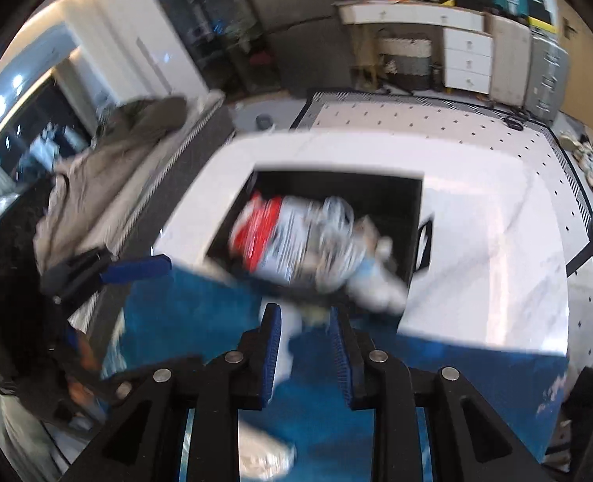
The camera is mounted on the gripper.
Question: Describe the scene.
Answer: A gripper with two dark fingers hangs over a white and blue tabletop, where a black container holds plastic packages and other items. Behind it are a white surface dotted with holes, a white desk with drawers, and a gray suitcase. Bedding or cloth lies on the left.

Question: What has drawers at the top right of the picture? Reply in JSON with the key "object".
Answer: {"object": "white desk"}

Question: Need depth of the point at (199, 306) from the camera. Use inches.
Answer: 9.6 inches

Question: Depth reading at the white table at (489, 263)? Use inches.
Answer: 6.9 inches

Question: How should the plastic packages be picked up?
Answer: Pinch one package gently at a time and lift it straight up, so the plastic doesn't tear or snag on the others.

